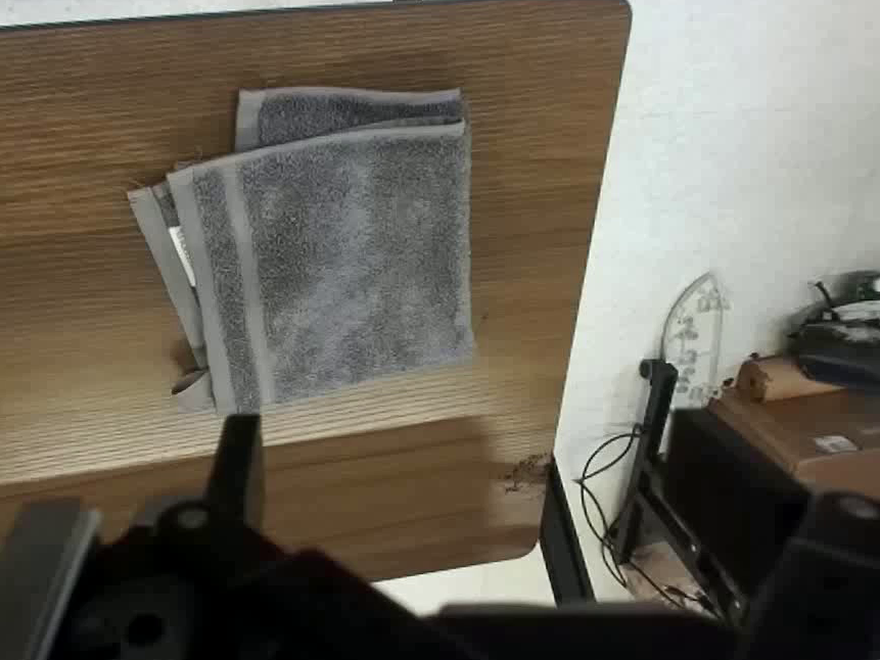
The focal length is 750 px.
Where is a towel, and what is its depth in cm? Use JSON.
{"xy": [316, 237], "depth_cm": 44.5}
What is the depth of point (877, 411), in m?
1.249
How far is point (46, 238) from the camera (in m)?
0.425
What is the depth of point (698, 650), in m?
0.089
